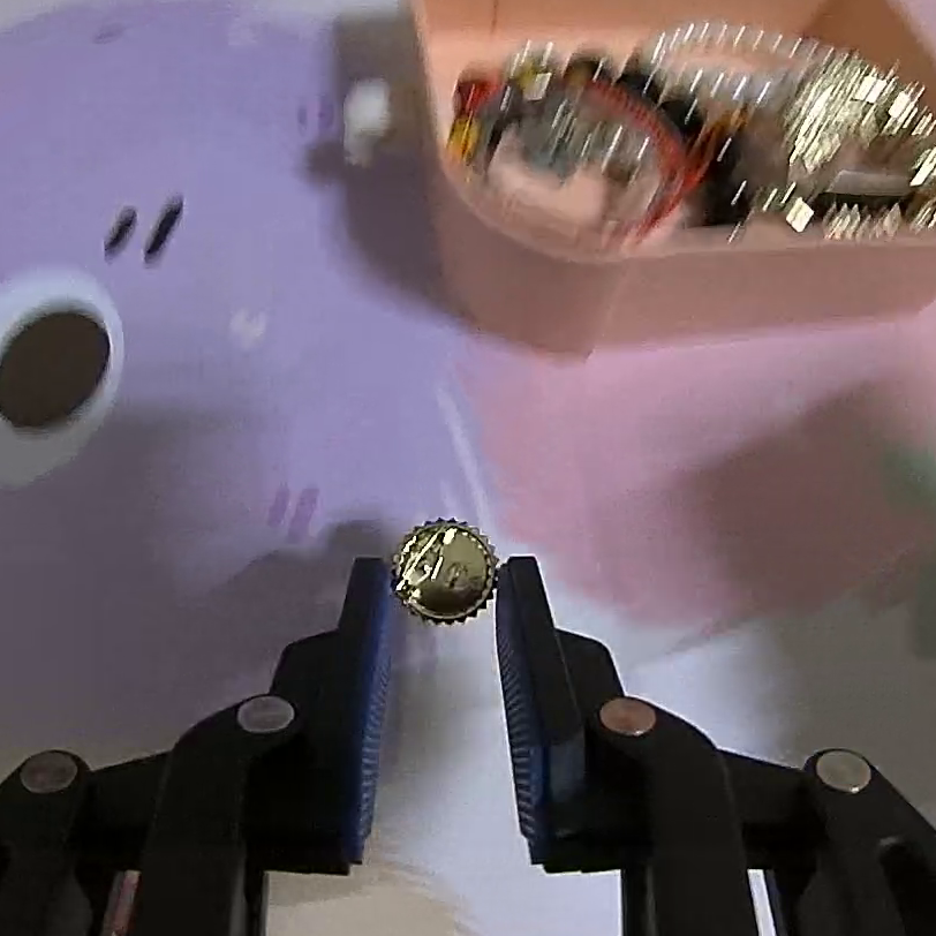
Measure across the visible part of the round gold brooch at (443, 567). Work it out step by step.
Physical size ~ 1.9 cm
Edges: (433, 622), (453, 520)
Apparent size = sqrt((453 - 433)**2 + (622 - 520)**2) = 104 px
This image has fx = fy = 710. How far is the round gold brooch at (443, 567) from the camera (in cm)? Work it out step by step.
Depth = focal length * physical size / apparent size = 710 * 1.9 / 104 = 13.0 cm
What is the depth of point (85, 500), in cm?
17.0
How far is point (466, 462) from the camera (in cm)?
17.3
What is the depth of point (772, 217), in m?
0.183
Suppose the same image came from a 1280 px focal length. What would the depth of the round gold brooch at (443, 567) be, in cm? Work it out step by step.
Depth = focal length * physical size / apparent size = 1280 * 1.9 / 104 = 23.4 cm
